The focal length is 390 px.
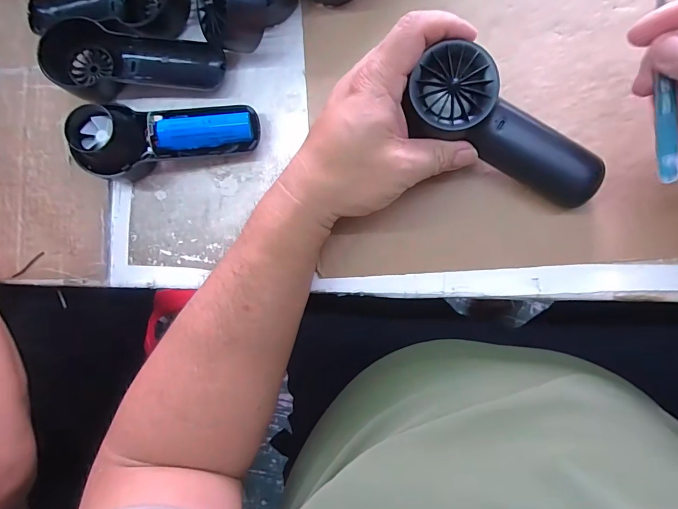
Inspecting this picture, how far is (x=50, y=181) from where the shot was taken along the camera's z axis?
35.4cm

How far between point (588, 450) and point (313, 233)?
210 mm

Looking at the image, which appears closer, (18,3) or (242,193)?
(242,193)

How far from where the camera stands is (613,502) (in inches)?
7.62

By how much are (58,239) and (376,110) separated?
1.005 ft

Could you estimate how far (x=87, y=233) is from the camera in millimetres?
346

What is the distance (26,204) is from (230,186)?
7.83 inches

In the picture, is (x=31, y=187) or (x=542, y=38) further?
(x=31, y=187)

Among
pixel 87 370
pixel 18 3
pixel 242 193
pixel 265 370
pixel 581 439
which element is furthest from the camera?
pixel 87 370

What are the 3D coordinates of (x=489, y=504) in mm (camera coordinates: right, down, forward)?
(77, 127, 197)

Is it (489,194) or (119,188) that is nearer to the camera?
(489,194)

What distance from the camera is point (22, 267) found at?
35.7cm

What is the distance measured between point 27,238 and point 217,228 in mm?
183

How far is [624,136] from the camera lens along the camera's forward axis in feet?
0.923

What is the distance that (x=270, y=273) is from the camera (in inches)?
10.14

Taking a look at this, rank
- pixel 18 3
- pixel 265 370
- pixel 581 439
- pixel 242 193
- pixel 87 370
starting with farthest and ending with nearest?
pixel 87 370
pixel 18 3
pixel 242 193
pixel 265 370
pixel 581 439

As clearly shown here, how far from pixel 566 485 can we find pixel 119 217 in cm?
38.0

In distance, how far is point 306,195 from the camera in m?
0.254

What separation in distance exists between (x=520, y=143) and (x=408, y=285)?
12.7cm

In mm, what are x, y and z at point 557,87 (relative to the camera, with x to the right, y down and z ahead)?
(166, -127, 292)

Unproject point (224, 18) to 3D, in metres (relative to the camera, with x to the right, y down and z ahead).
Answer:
(-0.087, -0.179, 0.292)

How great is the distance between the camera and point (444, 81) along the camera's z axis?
0.799 ft

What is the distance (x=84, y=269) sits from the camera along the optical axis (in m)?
0.347
